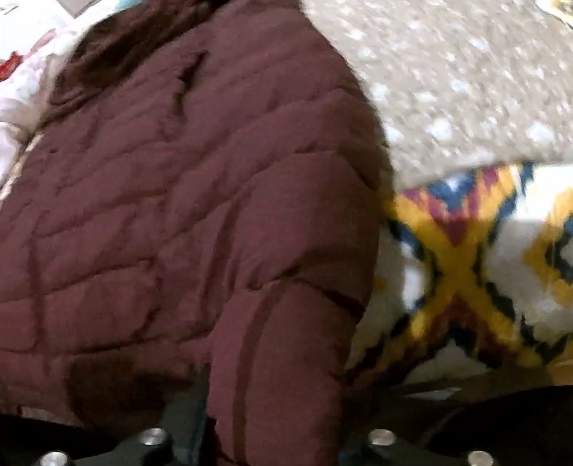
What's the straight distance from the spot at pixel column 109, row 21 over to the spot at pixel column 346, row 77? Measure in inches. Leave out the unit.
20.0
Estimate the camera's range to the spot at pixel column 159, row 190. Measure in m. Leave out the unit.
0.182
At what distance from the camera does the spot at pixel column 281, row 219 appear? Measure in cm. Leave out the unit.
11.6
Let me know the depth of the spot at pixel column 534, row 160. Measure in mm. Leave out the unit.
118
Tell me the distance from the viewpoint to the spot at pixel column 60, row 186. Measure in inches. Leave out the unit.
10.2
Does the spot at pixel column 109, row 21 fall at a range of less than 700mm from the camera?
yes
